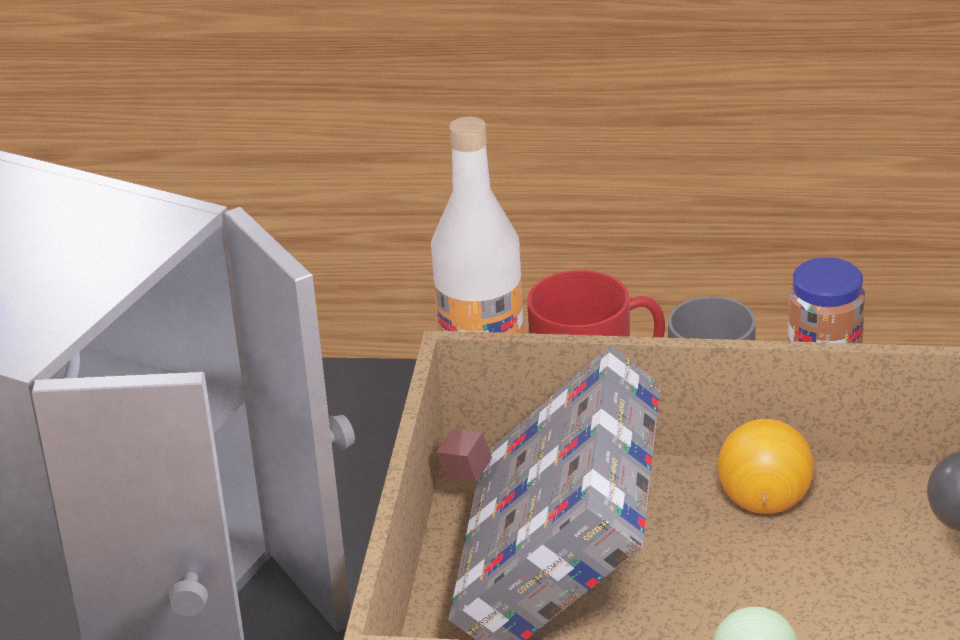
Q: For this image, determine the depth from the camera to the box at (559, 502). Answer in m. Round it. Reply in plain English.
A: The depth at the box at (559, 502) is 1.8 meters.
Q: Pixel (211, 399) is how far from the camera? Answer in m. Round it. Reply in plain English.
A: The estimated depth of pixel (211, 399) from the camera is 1.8 meters.
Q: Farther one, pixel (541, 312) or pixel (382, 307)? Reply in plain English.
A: Of pixel (541, 312) and pixel (382, 307), the more distant from the viewpoint is pixel (382, 307).
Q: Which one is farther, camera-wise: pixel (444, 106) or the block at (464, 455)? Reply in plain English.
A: Measured from the camera, the farther of pixel (444, 106) and the block at (464, 455) is pixel (444, 106).
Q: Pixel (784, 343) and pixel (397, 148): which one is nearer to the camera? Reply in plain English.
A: Pixel (784, 343) and pixel (397, 148) differ in depth, and the closer of them is pixel (784, 343).
